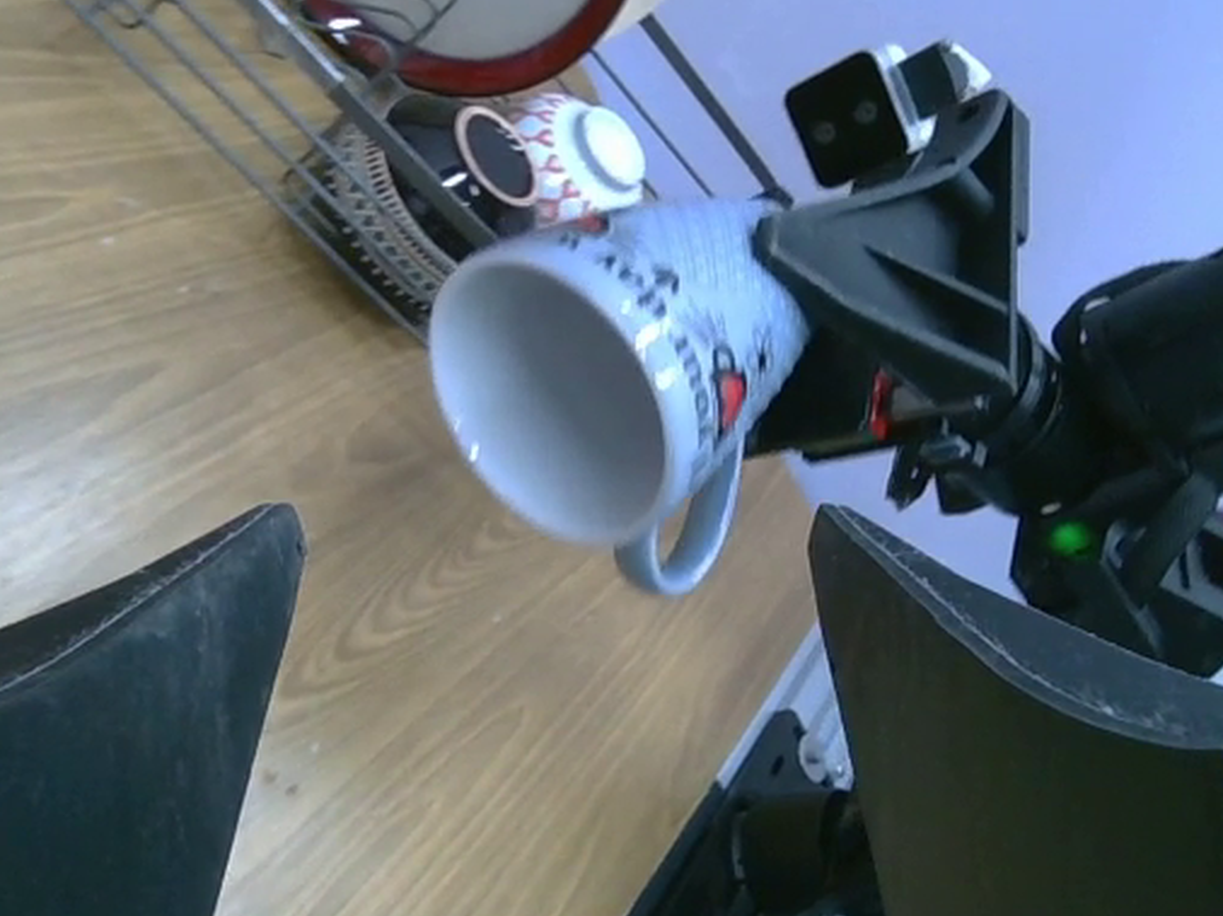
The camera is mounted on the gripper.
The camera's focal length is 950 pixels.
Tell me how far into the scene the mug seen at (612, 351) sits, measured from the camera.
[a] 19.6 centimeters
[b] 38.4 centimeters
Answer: [a] 19.6 centimeters
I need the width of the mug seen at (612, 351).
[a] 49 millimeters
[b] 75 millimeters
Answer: [b] 75 millimeters
